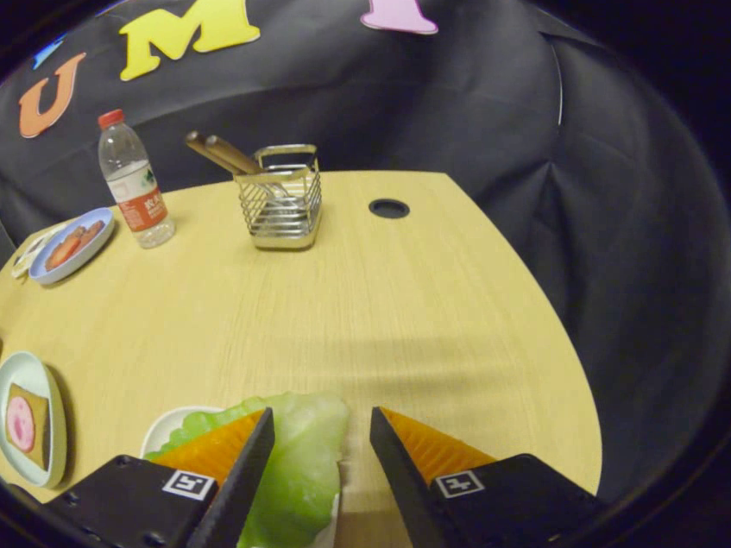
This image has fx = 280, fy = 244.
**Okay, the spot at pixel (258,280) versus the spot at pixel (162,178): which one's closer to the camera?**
spot at pixel (258,280)

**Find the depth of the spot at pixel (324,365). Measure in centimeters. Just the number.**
19.5

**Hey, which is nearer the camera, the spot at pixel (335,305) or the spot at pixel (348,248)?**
spot at pixel (335,305)

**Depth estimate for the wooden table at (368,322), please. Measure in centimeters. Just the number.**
23.0

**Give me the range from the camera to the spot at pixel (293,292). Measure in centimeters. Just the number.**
25.3

